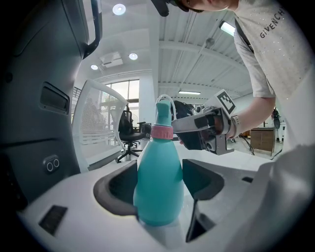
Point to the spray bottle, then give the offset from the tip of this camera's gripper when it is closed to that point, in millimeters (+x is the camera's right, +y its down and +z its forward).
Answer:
[159, 182], offset (-7, 26, -22)

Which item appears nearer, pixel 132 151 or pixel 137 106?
pixel 132 151

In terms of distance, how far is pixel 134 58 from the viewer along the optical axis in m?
3.390

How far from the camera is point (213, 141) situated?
0.146m

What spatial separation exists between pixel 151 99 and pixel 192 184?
4.939 m

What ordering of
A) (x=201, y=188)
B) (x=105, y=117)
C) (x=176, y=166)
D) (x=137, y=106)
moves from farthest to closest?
(x=137, y=106), (x=105, y=117), (x=176, y=166), (x=201, y=188)

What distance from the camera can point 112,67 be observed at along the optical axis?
12.476ft

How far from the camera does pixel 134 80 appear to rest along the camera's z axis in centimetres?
497.1

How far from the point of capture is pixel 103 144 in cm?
47.6

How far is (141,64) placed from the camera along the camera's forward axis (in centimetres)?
381.6

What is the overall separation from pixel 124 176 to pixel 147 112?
4.813m

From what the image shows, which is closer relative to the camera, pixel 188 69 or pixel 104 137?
pixel 104 137

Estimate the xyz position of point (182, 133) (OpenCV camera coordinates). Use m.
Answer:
(0.065, 0.021, 0.193)

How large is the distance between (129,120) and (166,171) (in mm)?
1779

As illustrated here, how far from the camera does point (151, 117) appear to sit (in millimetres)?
4757

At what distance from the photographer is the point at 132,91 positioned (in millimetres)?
5044

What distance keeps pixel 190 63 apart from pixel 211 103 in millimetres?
2891

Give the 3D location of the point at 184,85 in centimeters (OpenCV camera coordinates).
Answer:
(128.2, -197.7, 334.2)
